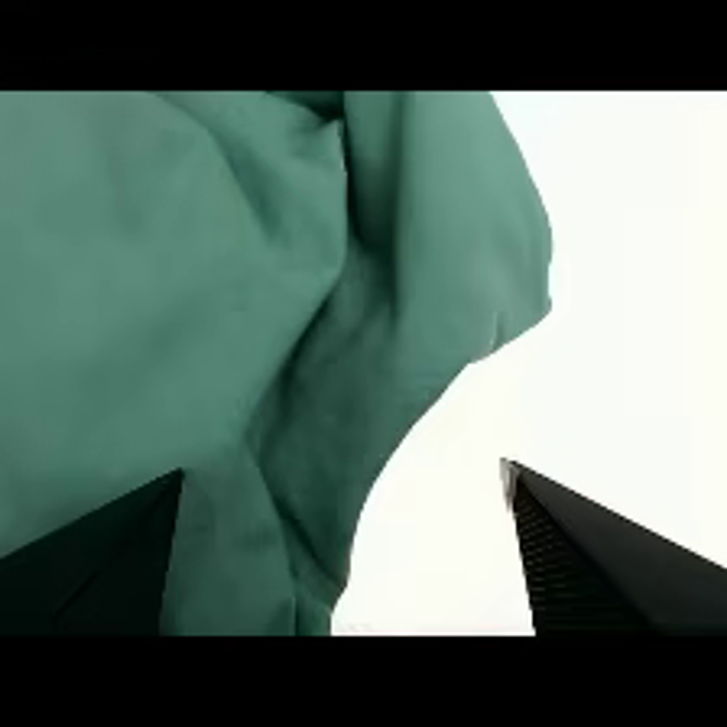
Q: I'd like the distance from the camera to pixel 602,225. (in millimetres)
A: 208 mm.
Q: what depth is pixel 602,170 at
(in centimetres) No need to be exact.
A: 21 cm.
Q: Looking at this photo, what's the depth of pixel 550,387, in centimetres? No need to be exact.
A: 20 cm.
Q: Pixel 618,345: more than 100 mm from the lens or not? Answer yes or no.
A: Yes.
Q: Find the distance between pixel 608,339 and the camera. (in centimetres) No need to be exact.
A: 20 cm.
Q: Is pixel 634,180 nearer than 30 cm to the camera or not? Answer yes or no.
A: Yes.
